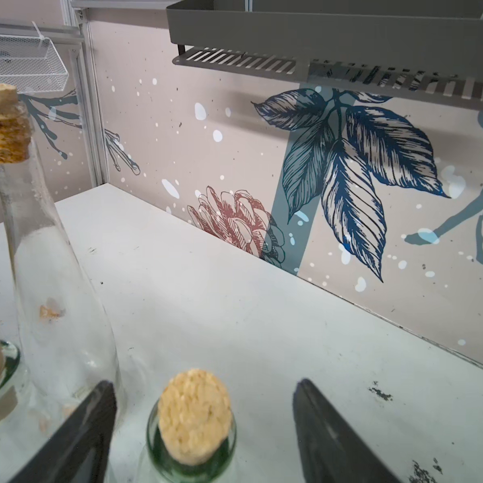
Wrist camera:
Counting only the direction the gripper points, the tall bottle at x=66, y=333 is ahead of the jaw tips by 9.2 cm.
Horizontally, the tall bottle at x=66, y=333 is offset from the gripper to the left.
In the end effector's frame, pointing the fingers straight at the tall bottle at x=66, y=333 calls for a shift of 10.7 cm left and 6.5 cm down.
